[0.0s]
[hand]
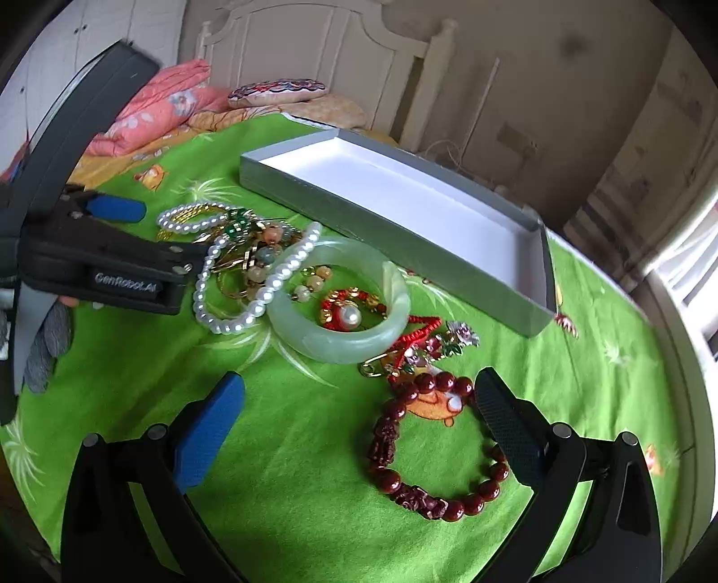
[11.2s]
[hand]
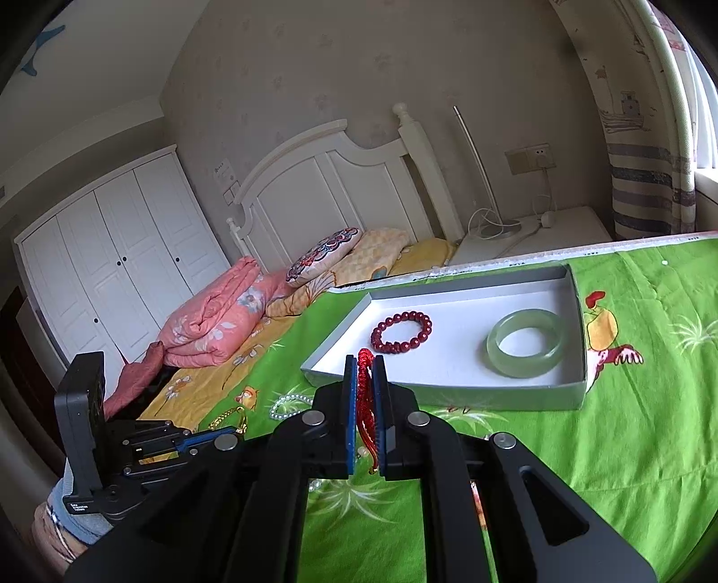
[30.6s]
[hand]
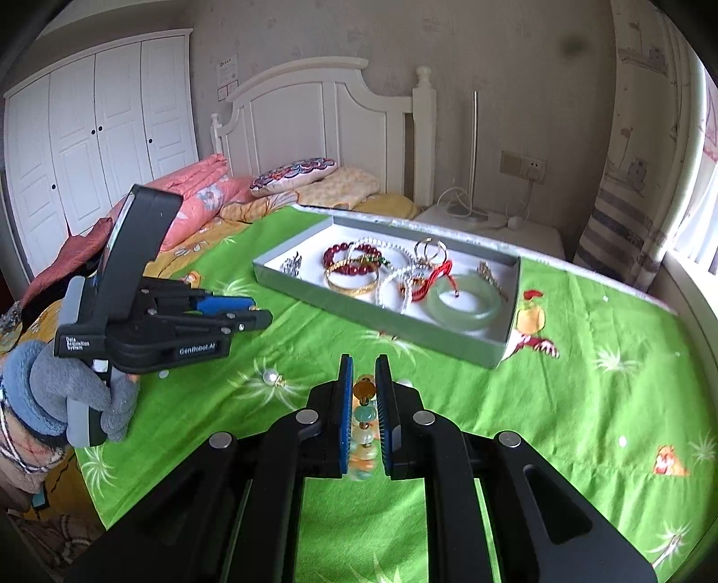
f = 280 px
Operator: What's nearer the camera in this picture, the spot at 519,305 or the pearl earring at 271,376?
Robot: The pearl earring at 271,376.
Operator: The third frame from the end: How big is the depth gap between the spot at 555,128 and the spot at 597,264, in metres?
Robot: About 0.103 m.
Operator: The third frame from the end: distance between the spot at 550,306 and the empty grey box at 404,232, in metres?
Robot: About 0.125 m.
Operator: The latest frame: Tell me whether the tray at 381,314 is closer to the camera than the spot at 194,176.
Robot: Yes.
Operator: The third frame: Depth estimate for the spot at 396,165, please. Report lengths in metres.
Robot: About 1.047 m.
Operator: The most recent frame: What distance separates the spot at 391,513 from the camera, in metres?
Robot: About 0.127 m.
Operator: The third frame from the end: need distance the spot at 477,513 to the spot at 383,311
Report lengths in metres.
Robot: About 0.126 m.
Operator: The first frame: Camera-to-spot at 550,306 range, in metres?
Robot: About 0.174 m.
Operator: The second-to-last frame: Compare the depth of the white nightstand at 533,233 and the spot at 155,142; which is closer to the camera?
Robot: The white nightstand at 533,233.
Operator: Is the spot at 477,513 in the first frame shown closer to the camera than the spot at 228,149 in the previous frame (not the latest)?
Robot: Yes.
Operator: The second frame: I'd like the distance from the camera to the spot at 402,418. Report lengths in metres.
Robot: About 0.077 m.
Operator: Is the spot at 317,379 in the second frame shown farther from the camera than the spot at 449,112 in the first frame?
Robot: No.
